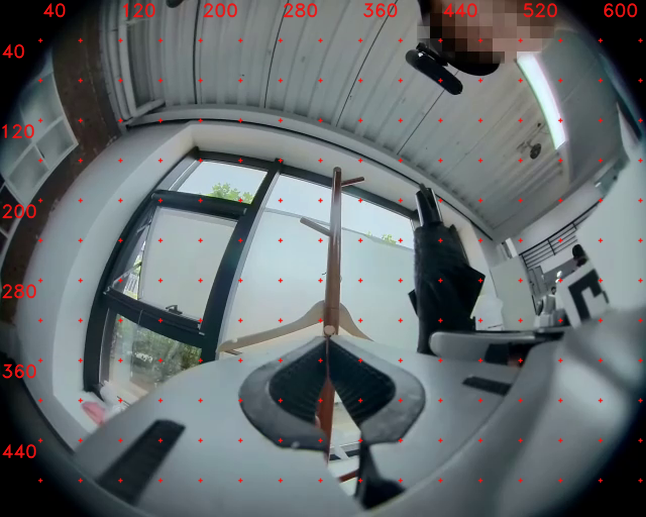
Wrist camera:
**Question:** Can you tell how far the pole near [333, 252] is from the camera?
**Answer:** 0.366 m

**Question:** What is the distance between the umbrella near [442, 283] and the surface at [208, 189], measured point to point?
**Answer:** 1.612 m

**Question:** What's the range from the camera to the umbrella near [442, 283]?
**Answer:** 0.137 m

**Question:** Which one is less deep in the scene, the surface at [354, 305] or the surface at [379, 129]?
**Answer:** The surface at [354, 305]

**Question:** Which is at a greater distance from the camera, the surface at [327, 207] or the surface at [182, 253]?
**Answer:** The surface at [327, 207]

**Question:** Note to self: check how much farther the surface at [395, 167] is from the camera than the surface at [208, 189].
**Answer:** 0.258 m

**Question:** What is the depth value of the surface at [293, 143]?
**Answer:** 1.154 m

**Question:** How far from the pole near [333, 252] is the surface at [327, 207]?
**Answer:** 1.094 m

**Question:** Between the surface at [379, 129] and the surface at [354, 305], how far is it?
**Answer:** 1.632 m

